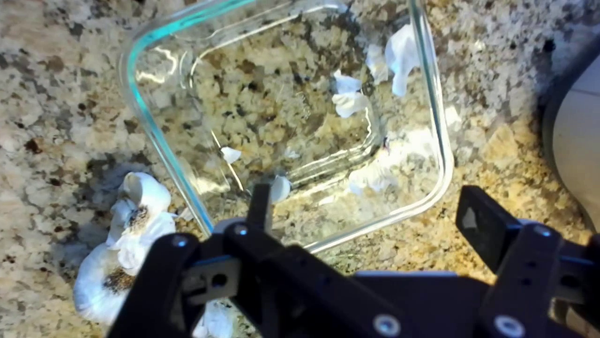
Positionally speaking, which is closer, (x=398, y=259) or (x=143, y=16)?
(x=143, y=16)

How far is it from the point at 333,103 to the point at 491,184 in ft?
0.552

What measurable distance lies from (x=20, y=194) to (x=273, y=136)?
0.187m

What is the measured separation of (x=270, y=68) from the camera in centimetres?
24.1

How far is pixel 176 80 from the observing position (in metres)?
0.234

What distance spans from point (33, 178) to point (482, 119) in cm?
34.5

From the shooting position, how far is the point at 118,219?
23.5 cm

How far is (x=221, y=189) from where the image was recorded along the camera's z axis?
0.890 feet

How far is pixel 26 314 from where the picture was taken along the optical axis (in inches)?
11.35

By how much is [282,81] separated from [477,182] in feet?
0.643

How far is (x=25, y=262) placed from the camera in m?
0.270

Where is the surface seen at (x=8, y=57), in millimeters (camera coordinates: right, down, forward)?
(-183, -70, 215)

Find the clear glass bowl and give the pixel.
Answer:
[281,115]

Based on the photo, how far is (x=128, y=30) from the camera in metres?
0.219

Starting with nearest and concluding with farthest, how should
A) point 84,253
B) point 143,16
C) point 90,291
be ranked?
point 143,16
point 90,291
point 84,253

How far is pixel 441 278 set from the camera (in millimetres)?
95

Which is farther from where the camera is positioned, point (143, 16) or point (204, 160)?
point (204, 160)

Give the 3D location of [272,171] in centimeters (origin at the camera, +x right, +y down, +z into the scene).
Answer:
(-2.3, 0.1, 27.2)
